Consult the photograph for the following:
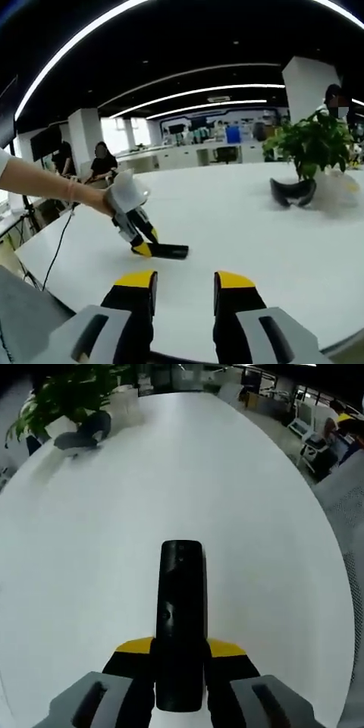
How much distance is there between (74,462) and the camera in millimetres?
276

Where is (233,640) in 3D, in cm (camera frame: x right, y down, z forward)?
(4.4, 8.0, 11.5)

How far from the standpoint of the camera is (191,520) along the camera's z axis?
0.568 ft

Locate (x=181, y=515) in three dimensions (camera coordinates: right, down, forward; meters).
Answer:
(0.000, -0.034, 0.177)

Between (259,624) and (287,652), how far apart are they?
4.7cm

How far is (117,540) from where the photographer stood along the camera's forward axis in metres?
0.165

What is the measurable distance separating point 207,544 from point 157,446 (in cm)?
23.1

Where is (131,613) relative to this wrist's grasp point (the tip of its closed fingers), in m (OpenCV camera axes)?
(-0.043, -0.002, 0.009)

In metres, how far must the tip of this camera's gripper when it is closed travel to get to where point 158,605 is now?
0.024

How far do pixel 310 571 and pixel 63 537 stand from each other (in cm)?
31.3

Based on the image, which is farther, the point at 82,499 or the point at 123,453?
the point at 123,453

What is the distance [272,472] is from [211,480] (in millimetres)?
118

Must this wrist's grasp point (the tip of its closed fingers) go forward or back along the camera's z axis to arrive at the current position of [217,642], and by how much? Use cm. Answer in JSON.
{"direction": "back", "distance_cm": 3.2}

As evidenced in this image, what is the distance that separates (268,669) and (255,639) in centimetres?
3.6

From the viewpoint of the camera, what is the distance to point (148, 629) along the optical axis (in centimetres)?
12.2

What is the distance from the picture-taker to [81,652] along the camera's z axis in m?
0.108

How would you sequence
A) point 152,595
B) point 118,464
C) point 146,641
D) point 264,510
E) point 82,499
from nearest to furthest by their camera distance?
point 146,641 → point 152,595 → point 264,510 → point 82,499 → point 118,464

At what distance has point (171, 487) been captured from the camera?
200 mm

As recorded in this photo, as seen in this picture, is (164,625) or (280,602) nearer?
(164,625)

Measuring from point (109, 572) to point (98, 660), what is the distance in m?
0.089

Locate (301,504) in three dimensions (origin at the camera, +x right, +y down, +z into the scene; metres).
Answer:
(0.183, -0.069, 0.189)

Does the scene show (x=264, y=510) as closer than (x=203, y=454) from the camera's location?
Yes

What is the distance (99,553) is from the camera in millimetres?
158

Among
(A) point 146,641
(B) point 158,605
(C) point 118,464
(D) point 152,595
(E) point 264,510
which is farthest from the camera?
(C) point 118,464

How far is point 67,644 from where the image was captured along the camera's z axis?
0.362 ft

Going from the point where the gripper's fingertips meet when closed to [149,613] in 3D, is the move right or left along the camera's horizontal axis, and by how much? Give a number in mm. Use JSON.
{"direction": "left", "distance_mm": 26}

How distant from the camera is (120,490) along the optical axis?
0.204 metres
